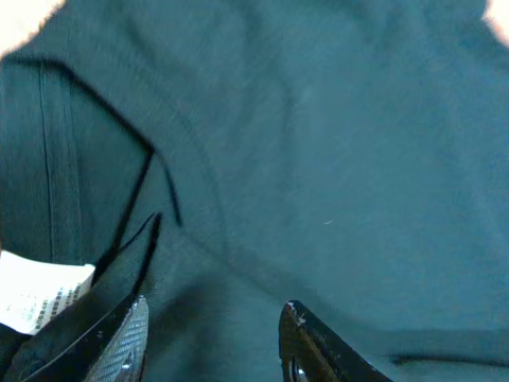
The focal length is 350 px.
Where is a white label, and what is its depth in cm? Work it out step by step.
Location: (39, 287)
Opposite edges: (34, 334), (45, 264)
Size in the image = sqrt((45 - 34)**2 + (334 - 264)**2) = 71 px
Real size ~ 2.6 cm
Depth = focal length * real size / size in the image = 350 * 2.6 / 71 = 12.8 cm
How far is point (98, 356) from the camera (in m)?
0.061
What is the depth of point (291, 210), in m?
0.179
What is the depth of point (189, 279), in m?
0.153
